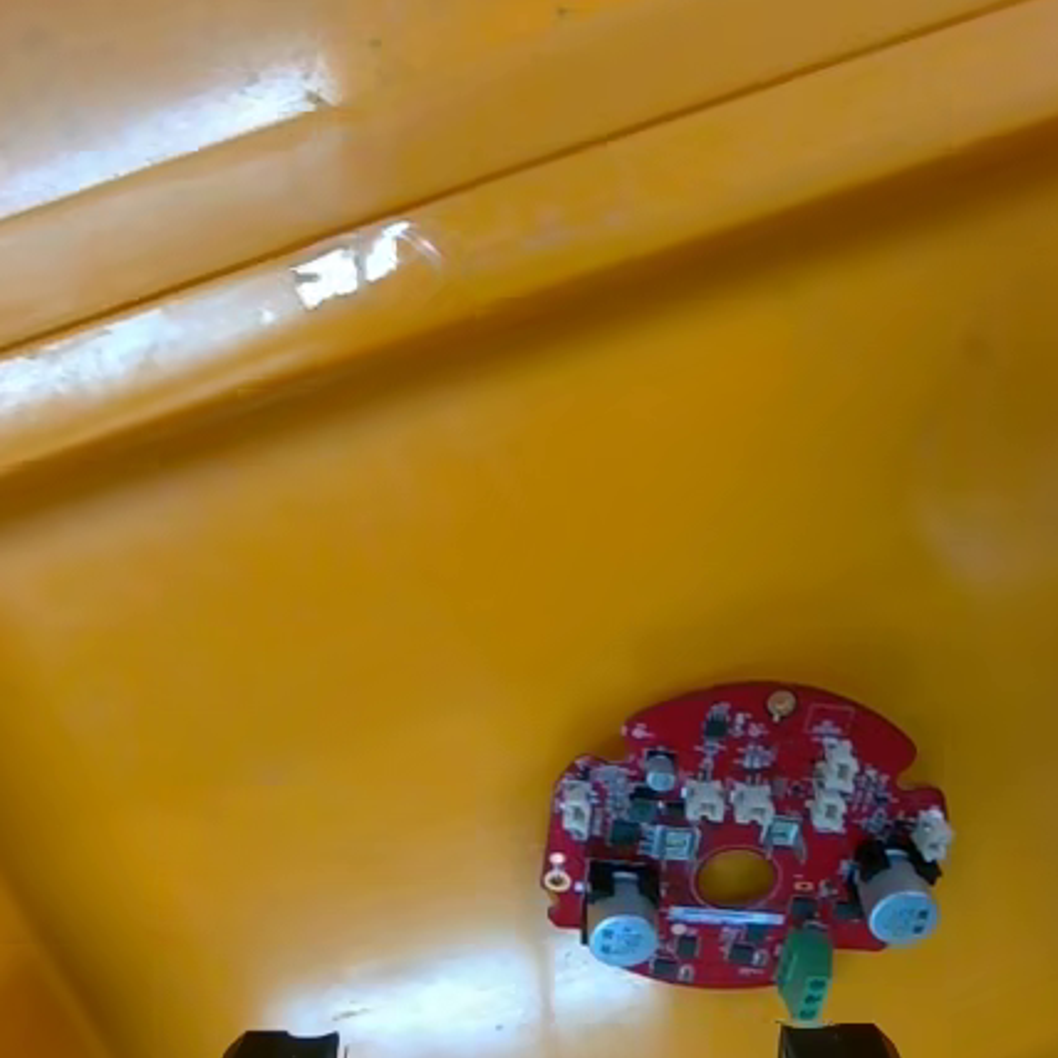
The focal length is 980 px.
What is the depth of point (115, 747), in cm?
22.6
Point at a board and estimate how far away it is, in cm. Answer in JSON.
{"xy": [737, 841], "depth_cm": 22.6}
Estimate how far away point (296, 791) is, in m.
0.23
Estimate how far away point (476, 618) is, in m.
0.22
